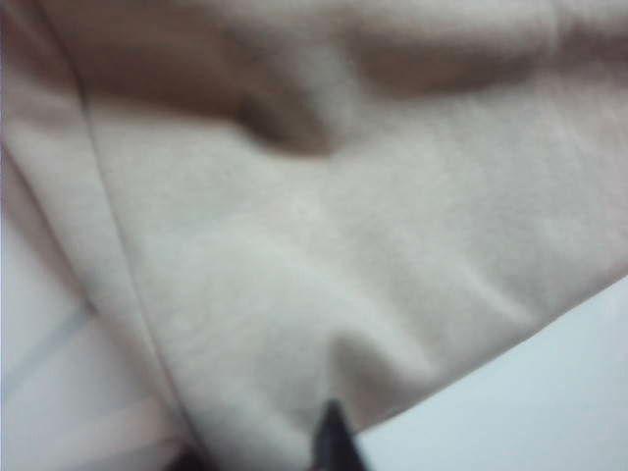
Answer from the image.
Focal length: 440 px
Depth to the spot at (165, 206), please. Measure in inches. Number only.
4.5
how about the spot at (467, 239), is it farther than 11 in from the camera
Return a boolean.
False
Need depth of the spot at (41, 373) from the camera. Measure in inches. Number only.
3.9
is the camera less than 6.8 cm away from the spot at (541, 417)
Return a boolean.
False
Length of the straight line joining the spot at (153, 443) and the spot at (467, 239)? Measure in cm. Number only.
10.7
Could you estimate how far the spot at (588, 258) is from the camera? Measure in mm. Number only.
166
